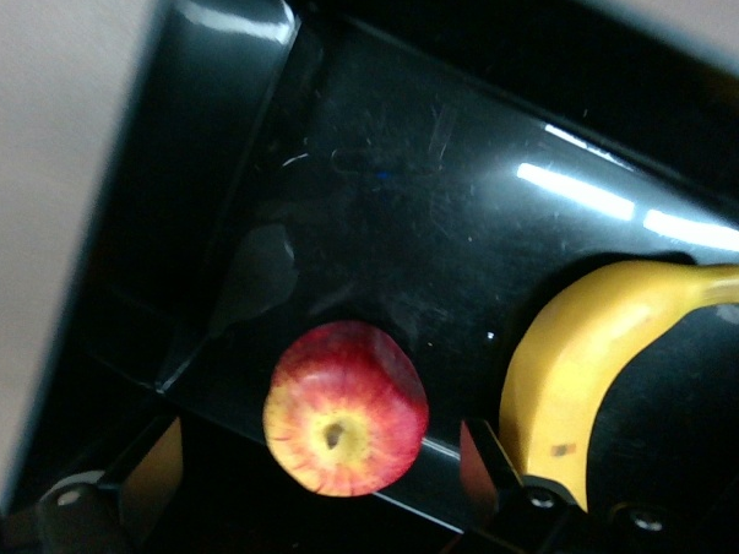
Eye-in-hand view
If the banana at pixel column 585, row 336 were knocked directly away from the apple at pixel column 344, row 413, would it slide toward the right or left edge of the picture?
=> right
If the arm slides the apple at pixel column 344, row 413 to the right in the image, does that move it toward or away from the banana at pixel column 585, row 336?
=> toward
